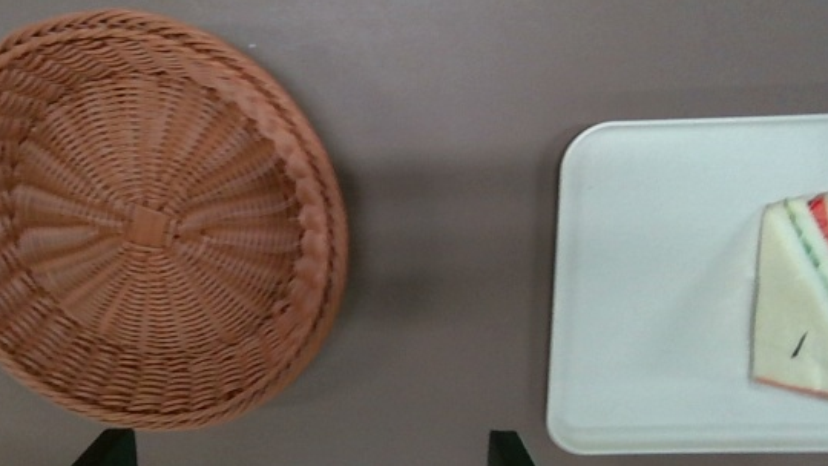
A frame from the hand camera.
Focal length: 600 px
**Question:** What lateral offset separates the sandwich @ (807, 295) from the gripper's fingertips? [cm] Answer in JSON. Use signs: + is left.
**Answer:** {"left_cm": -34.8}

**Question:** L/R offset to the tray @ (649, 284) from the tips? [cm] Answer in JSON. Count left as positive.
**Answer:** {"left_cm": -23.1}

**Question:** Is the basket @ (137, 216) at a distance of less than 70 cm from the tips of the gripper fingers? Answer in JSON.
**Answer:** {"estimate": true}

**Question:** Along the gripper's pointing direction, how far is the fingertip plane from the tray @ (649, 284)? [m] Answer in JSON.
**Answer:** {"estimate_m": 0.283}

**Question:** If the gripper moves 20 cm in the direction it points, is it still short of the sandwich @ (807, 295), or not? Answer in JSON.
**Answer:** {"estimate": true}

